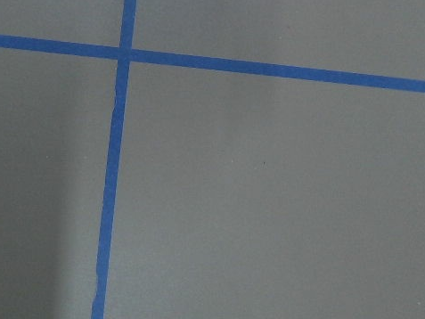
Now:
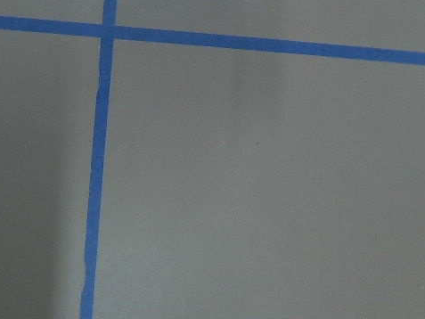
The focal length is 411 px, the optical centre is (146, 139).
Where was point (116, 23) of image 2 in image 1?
[132, 46]
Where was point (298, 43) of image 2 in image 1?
[302, 69]
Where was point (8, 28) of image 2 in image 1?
[30, 48]
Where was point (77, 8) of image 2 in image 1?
[96, 31]
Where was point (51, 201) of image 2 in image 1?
[66, 214]
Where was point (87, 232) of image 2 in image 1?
[100, 244]
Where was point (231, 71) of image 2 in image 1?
[239, 94]
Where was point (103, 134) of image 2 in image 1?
[118, 151]
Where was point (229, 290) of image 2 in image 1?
[234, 302]
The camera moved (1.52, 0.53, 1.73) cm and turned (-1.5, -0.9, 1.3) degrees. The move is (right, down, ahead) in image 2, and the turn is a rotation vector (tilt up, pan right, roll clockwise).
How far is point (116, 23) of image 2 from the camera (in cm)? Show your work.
In image 1: (132, 46)
Lens distortion: small
Without the rotation = (132, 46) rotated by (1.5, 0.9, -1.3) degrees = (136, 35)
Shift in x = 136 - 116 = 20 px
Pixels from centre = 136 - 146 = -10 px
Depth = (focal length * move right - pixels from centre * move ahead) / shift = (411 * 1.52 - (-10) * 1.73) / 20 = (624.72 - (-17.3)) / 20 = 642.02 / 20 = 32.1 cm
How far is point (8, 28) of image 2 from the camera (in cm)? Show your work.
In image 1: (30, 48)
Lens distortion: small
Without the rotation = (30, 48) rotated by (1.5, 0.9, -1.3) degrees = (34, 40)
Shift in x = 34 - 8 = 26 px
Pixels from centre = 34 - 146 = -112 px
Depth = (focal length * move right - pixels from centre * move ahead) / shift = (411 * 1.52 - (-112) * 1.73) / 26 = (624.72 - (-193.76)) / 26 = 818.48 / 26 = 31.5 cm
